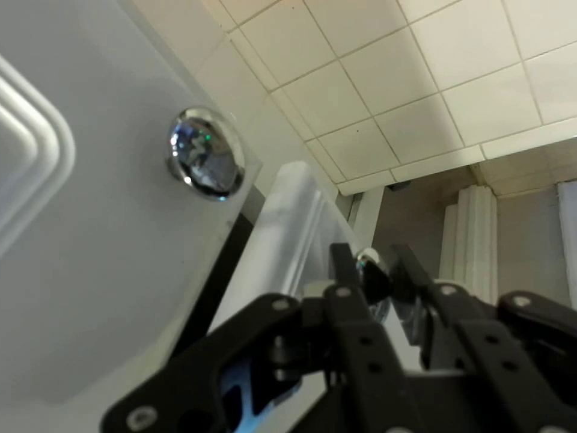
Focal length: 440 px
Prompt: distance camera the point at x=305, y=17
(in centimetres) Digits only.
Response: 62.8

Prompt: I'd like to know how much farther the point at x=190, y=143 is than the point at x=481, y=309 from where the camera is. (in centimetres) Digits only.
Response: 2.3

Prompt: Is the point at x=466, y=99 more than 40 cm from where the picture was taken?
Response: yes

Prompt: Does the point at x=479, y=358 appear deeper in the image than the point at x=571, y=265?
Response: no

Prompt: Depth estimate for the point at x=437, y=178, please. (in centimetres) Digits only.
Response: 204.1

